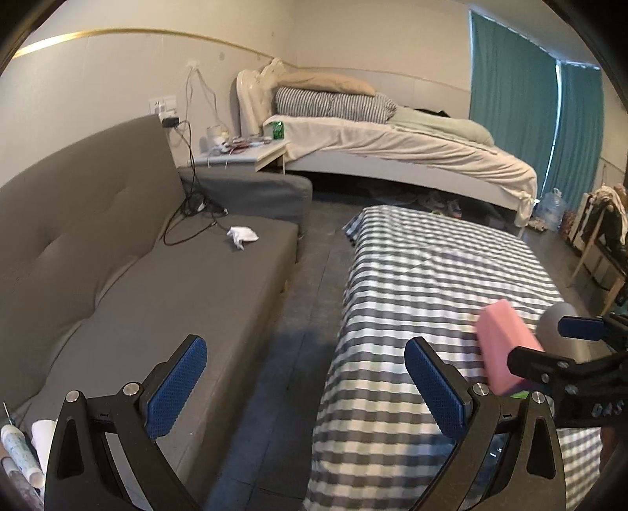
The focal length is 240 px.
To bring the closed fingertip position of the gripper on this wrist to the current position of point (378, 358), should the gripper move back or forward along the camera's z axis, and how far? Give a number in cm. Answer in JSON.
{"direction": "forward", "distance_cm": 7.4}

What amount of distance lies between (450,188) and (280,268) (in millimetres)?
1281

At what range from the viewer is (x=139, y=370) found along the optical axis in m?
0.382

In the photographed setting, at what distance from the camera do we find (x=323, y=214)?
4.915 ft

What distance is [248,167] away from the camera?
99.3 centimetres

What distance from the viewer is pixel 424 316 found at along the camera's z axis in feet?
0.791

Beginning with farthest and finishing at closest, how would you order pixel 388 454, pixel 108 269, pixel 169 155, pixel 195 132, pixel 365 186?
pixel 365 186 > pixel 195 132 > pixel 169 155 > pixel 108 269 > pixel 388 454

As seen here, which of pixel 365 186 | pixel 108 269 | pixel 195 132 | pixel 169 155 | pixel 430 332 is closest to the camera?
pixel 430 332

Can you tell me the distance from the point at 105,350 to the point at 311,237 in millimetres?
1094

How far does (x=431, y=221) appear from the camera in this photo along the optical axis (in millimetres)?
418

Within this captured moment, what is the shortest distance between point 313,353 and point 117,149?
940 mm

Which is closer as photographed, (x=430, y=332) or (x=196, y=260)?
(x=430, y=332)

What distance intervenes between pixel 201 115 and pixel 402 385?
1384 mm

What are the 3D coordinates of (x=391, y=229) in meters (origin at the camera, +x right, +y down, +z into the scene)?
(0.145, -0.067, 0.382)

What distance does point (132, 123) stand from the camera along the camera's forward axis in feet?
1.826

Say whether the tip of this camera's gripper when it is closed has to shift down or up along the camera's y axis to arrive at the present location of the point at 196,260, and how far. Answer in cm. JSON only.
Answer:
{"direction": "up", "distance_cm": 6.0}

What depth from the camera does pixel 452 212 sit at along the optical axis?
1456 mm

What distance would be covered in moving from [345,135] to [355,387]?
57.91 inches

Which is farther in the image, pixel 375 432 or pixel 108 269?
pixel 108 269

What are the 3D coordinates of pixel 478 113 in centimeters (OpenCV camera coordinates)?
(212.0, -190.1, 190.9)

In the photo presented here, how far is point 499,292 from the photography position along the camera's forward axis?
0.866 feet

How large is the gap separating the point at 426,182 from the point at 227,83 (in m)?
1.395

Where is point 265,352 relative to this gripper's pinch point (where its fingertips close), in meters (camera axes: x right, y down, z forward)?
(-0.130, 0.240, 0.638)

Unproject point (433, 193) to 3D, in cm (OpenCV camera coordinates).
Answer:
(97.5, -57.6, 157.7)

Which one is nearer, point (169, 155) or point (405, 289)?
point (405, 289)

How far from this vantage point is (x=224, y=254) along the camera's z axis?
674mm

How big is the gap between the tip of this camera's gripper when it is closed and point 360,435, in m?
0.103
